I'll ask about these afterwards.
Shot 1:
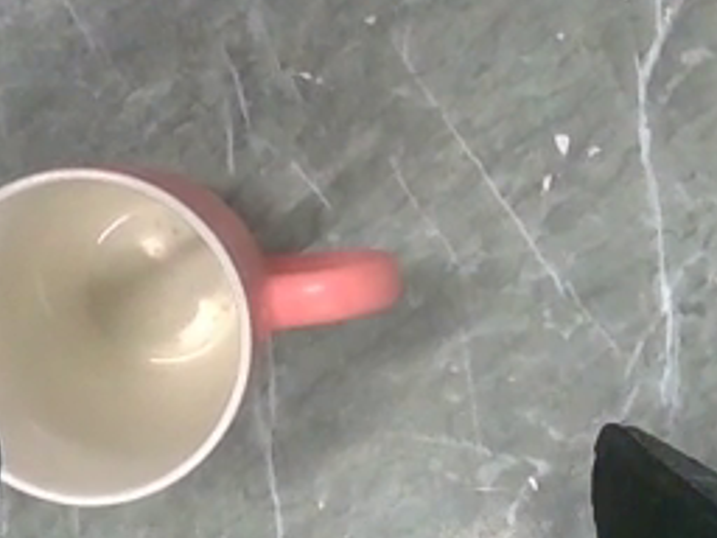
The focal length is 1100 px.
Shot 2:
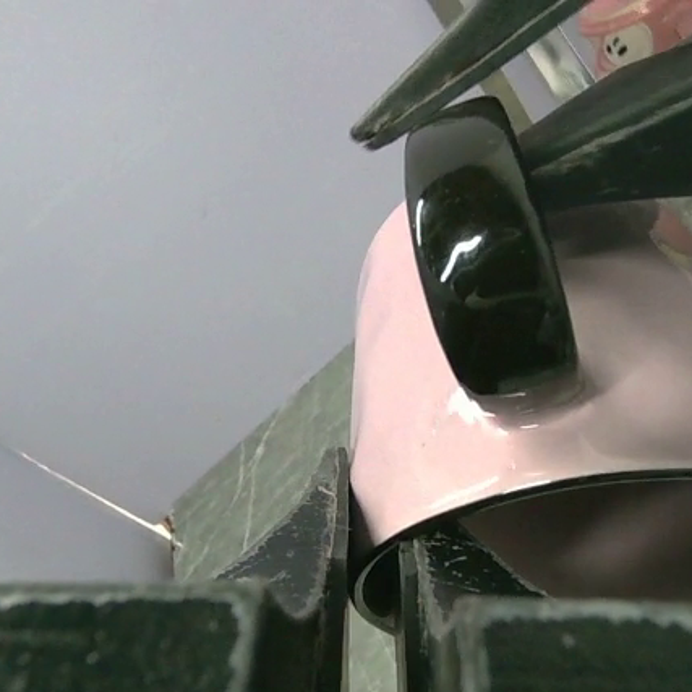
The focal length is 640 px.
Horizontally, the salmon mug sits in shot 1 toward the left.
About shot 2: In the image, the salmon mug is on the right.
